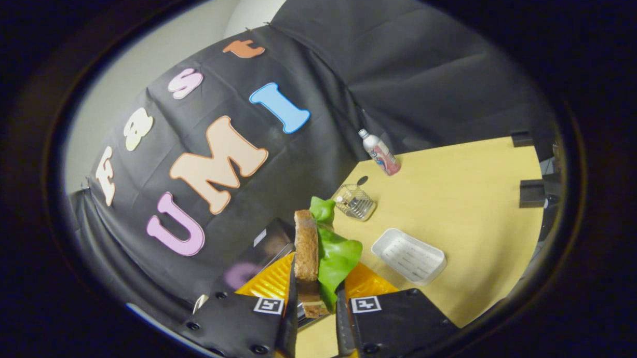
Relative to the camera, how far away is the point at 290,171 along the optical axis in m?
0.735

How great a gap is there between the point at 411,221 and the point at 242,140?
68.6 cm

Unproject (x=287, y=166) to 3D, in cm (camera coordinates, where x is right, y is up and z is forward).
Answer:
(-13.3, 6.4, 73.1)

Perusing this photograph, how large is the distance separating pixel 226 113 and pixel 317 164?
0.504 m

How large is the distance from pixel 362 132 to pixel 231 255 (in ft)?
2.537

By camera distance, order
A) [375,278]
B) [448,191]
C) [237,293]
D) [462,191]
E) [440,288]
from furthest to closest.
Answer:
[448,191] → [462,191] → [440,288] → [375,278] → [237,293]

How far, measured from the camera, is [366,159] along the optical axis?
887mm

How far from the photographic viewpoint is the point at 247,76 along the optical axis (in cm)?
66.2

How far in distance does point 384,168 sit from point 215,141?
0.662 m

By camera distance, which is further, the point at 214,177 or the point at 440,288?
the point at 214,177

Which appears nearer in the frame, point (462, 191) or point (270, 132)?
point (462, 191)

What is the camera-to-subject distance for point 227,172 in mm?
620

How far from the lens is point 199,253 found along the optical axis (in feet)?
1.834

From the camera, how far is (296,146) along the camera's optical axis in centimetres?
75.1

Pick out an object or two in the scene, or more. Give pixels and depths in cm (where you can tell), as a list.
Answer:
- wooden table (465, 200)
- glass jar (354, 202)
- dark toaster oven (265, 249)
- white tray (409, 256)
- sandwich (314, 262): 9.2 cm
- tilted bottle (379, 152): 49.7 cm

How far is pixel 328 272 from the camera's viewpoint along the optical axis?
0.284 ft

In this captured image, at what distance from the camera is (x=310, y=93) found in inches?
30.59

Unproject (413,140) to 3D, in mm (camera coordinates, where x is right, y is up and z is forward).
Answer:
(557, 267, 867)
